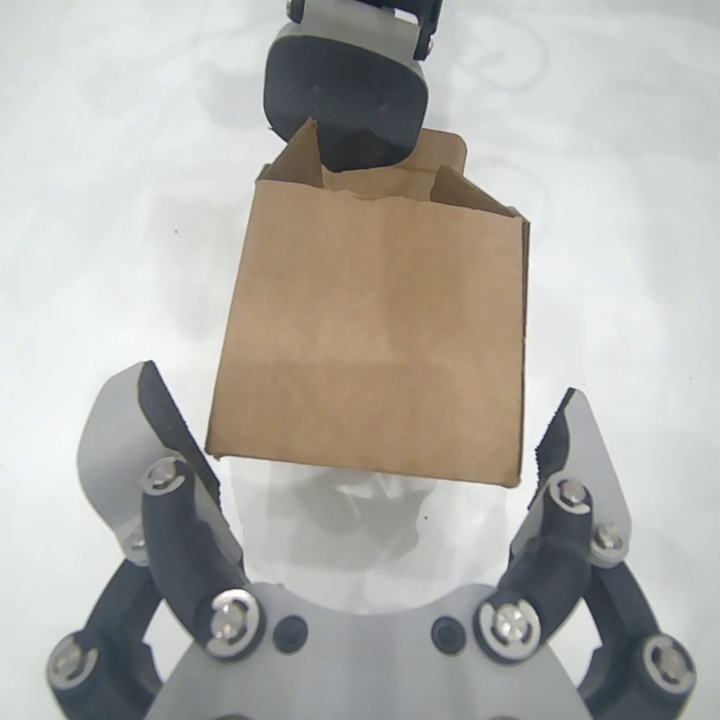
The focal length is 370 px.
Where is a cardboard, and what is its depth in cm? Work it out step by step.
Location: (374, 346)
Edges: (235, 284), (524, 314)
Span in the image = √((524 - 235)² + (314 - 284)²) = 291 px
Real span ≈ 8.1 cm
Depth = focal length × real span / span in the image = 370 × 8.1 / 291 = 10.3 cm
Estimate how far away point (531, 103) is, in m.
0.22
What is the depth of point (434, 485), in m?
0.17
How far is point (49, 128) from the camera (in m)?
0.20
